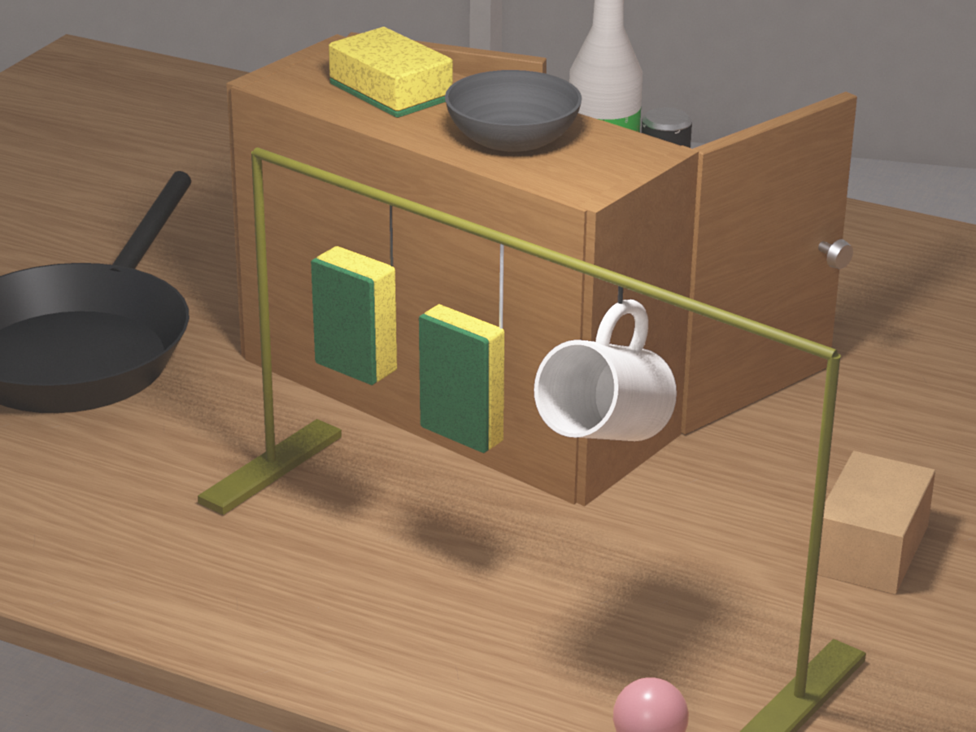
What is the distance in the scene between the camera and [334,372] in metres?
2.09

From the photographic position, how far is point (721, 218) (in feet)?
6.42

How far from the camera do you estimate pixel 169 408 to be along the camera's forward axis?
2.09 m

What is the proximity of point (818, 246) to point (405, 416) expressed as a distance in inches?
16.38

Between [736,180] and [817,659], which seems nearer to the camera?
[817,659]

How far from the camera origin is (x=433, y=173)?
1.90 meters

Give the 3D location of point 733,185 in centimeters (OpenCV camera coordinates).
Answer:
(21.5, -15.8, 195.0)

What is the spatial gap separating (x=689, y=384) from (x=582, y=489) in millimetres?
157

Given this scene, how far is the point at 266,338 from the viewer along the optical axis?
192.2cm

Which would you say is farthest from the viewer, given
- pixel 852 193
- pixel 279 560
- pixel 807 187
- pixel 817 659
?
pixel 852 193

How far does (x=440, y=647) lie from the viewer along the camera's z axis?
1.78m

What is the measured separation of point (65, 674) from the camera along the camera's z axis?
9.608ft

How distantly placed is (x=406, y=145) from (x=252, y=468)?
32.0 cm

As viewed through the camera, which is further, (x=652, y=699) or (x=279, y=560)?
(x=279, y=560)

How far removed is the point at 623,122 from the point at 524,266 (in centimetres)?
47.5

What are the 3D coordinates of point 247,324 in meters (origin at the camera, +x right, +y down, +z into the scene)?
(-0.232, -0.040, 2.140)

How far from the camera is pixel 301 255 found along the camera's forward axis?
2050mm

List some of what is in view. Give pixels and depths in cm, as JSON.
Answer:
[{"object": "sponge", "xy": [354, 315], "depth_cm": 179.8}, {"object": "bowl", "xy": [512, 108], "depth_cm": 195.6}]
